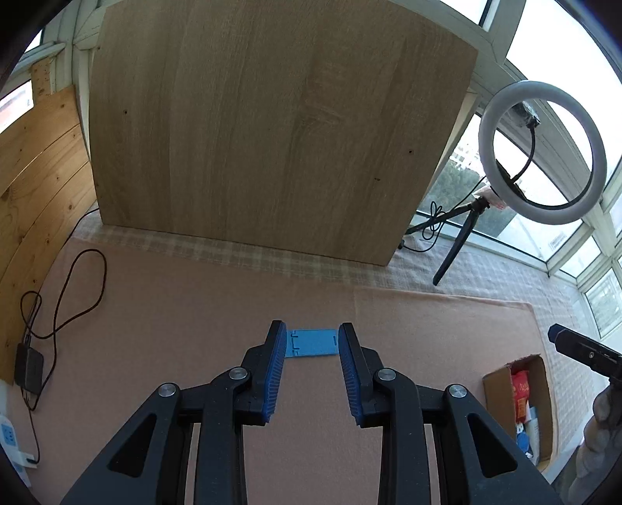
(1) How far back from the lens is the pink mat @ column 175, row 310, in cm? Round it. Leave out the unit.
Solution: 28
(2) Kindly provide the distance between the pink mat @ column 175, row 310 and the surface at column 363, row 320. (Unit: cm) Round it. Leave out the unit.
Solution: 27
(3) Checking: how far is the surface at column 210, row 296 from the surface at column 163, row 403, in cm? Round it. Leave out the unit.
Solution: 27
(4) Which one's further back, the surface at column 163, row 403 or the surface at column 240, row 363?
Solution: surface at column 240, row 363
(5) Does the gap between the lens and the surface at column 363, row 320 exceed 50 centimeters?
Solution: No
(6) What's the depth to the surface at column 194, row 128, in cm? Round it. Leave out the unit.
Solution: 24
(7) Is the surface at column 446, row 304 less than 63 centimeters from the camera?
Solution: Yes
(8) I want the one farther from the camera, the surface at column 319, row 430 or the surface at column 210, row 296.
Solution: surface at column 210, row 296
